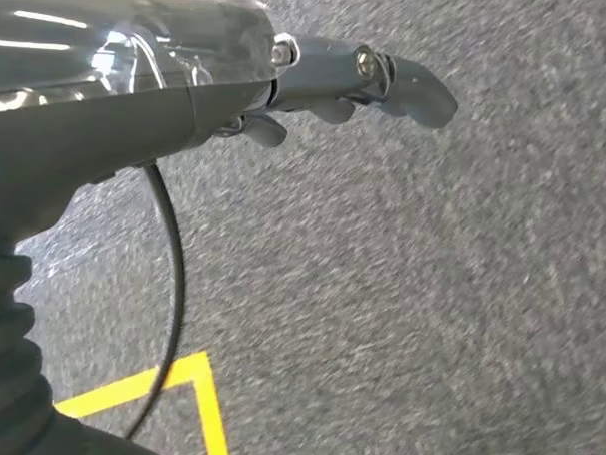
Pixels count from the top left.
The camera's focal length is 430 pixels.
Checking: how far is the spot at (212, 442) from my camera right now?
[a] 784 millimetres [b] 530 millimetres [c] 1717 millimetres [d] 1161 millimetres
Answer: a
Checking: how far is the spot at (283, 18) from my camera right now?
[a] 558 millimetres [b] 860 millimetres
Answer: b
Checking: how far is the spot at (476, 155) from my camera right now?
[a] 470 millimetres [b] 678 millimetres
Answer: b
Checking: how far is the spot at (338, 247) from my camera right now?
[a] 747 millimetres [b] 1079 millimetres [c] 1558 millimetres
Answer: a
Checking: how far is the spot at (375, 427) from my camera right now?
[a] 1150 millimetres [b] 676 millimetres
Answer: b
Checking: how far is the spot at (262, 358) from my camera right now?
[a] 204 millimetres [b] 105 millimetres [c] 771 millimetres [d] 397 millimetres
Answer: c
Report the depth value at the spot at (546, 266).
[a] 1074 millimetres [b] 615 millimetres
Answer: b
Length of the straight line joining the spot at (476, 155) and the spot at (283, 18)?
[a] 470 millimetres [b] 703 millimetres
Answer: a
